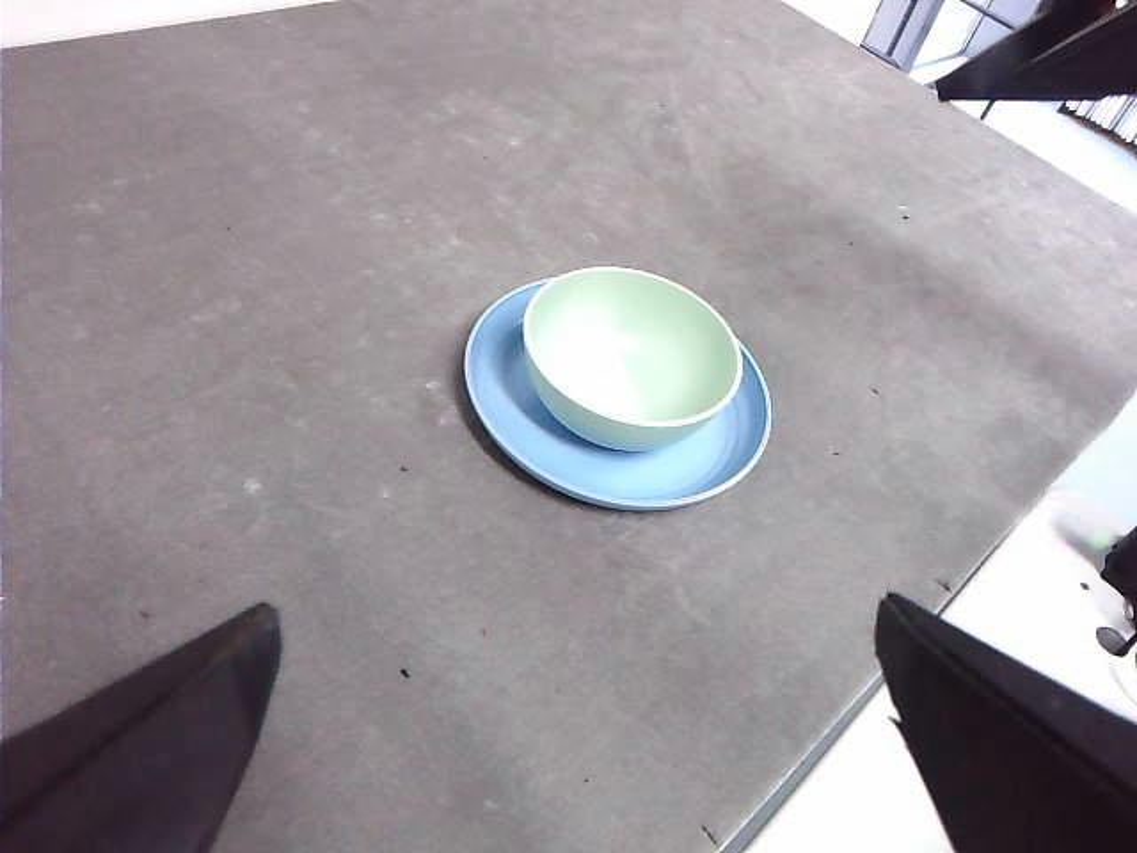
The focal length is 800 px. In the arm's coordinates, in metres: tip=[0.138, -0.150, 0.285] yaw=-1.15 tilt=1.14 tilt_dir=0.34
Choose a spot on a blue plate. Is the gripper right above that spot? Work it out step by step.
Blue plate: pixel (500, 390)
Where the gripper would land: below the picture
Offset right in the picture: about -0.012 m
Offset up in the picture: about 0.307 m
Picture right, in the arm's axes = (cos(yaw), sin(yaw)) = (cos(-1.15), sin(-1.15)) = (0.408, -0.913)
Picture up, in the arm's axes = (-sin(yaw), cos(yaw)) = (0.913, 0.408)
Move = offset right * picture right + offset up * picture up = -0.012 * (0.408, -0.913) + 0.307 * (0.913, 0.408) = (0.275, 0.136) m
Goal = tip + move = (0.138, -0.150) + (0.275, 0.136) = (0.413, -0.014) m
Length of the move = sqrt(0.275^2 + 0.136^2) = 0.307 m
Lined up (within 0.02 m)? 0.307 >= 0.02, so no
